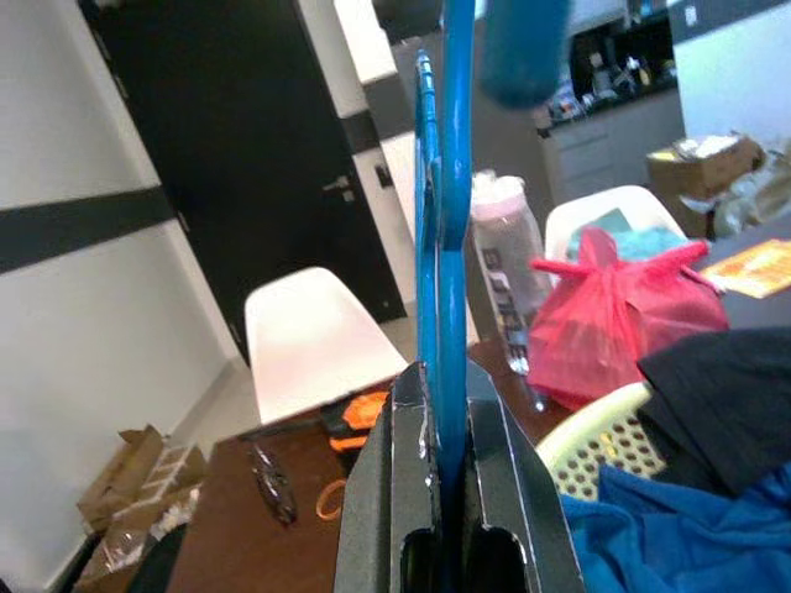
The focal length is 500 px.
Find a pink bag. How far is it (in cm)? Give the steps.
Location: (613, 311)
Opposite edges: (529, 342), (689, 270)
Size in pixels = sqrt((689 - 529)^2 + (342 - 270)^2) = 175 px
Actual size ≈ 17.5 cm
Distance from the camera = focal length * actual size / size in pixels = 500 * 17.5 / 175 = 50.0 cm
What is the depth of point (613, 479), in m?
0.294
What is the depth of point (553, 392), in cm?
48.2
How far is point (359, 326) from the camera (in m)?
1.150
